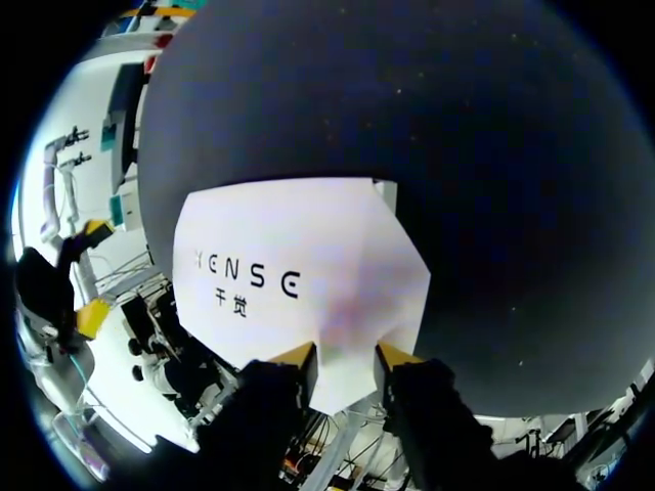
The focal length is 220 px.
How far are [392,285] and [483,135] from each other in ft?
0.365

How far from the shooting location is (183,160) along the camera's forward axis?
23.0 centimetres

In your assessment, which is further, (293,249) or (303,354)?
(293,249)

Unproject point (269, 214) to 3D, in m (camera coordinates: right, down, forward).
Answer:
(-0.048, -0.032, 0.134)

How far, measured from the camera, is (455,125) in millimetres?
99

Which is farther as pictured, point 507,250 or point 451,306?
point 451,306

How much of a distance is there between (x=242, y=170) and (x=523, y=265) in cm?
25.5

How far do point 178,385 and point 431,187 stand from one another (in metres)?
2.531

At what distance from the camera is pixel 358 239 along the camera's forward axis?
0.367ft

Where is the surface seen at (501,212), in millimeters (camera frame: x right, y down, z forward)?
(101, -32, 105)

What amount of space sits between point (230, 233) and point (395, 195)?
127 millimetres

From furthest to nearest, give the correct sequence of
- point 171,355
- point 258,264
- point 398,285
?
1. point 171,355
2. point 258,264
3. point 398,285

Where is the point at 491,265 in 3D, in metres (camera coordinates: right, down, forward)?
(0.100, 0.002, 0.119)

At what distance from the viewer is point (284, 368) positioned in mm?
82

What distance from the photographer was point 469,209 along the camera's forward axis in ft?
0.378

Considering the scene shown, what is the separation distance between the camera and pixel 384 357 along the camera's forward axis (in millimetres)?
98

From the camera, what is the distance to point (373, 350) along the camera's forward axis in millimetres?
121

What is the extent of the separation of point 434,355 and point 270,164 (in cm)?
22.1

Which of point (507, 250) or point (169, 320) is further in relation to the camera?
point (169, 320)

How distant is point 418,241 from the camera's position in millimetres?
139

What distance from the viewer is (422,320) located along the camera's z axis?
0.515 feet

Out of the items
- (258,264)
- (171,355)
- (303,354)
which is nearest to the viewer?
(303,354)

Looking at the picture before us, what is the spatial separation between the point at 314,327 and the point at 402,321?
0.054 meters
